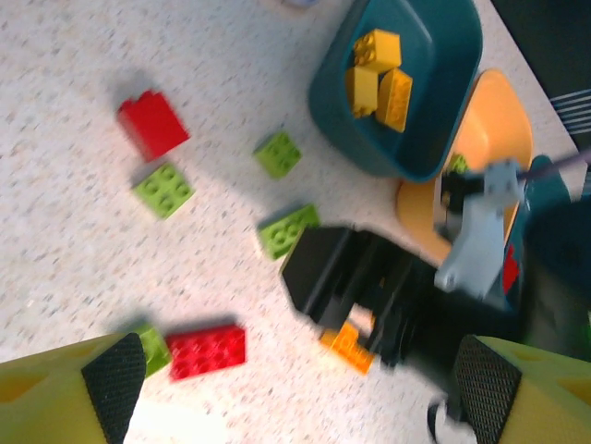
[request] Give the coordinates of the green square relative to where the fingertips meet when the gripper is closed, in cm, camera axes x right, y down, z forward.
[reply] [-9.9, -5.8, 17.4]
